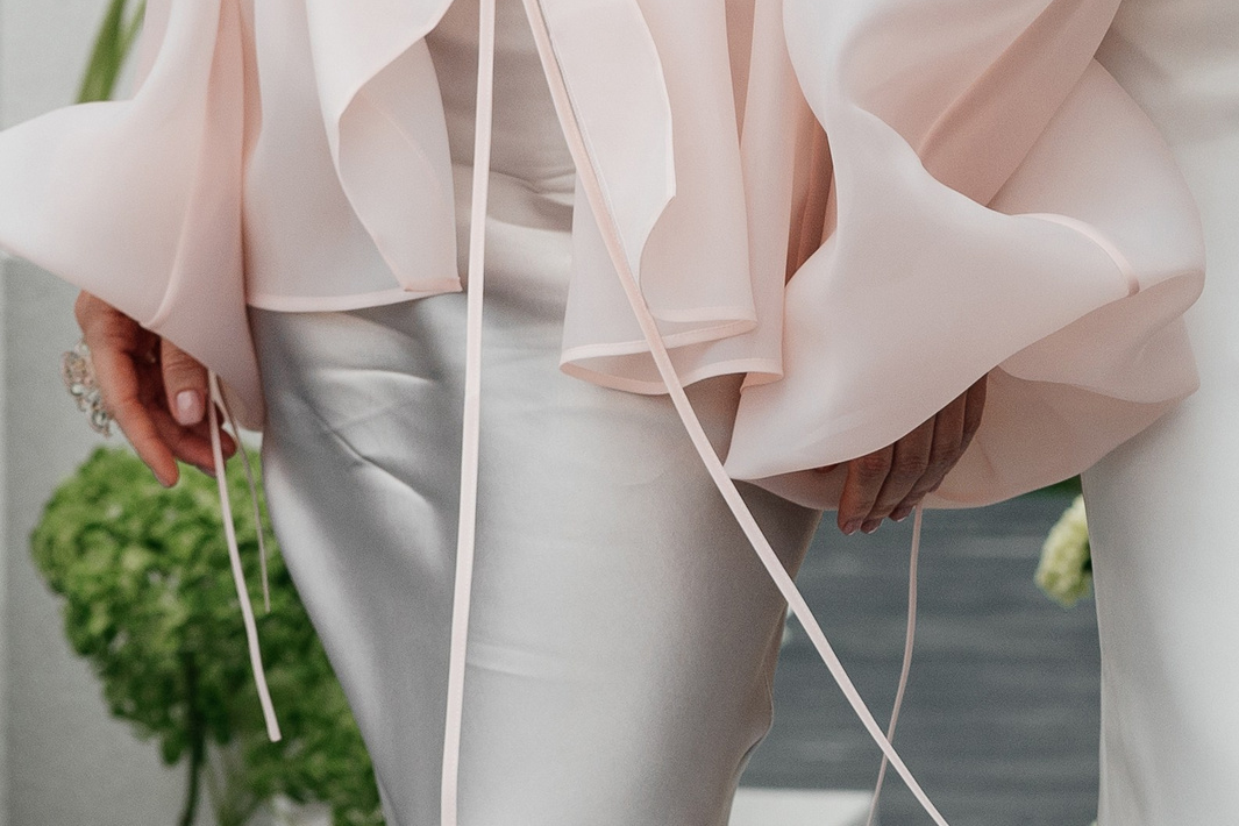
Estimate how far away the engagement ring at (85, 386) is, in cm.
415.0
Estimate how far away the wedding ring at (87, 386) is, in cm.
415.0
